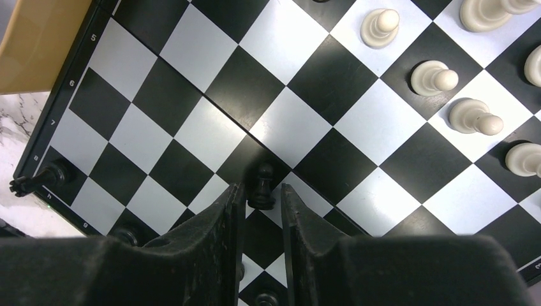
sideways offset of the board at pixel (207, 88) from fingertips:
left: 0.029 meters
distance from fingertips to the black pawn at pixel (261, 201):
0.006 meters
forward end effector travel left to the board:
0.040 meters
